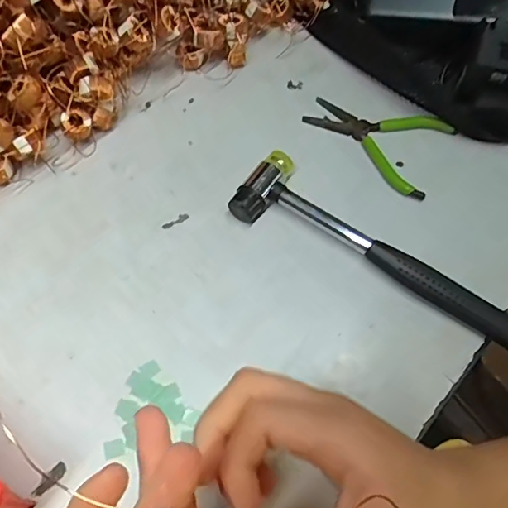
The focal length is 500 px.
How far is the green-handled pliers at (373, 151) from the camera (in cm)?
41.5
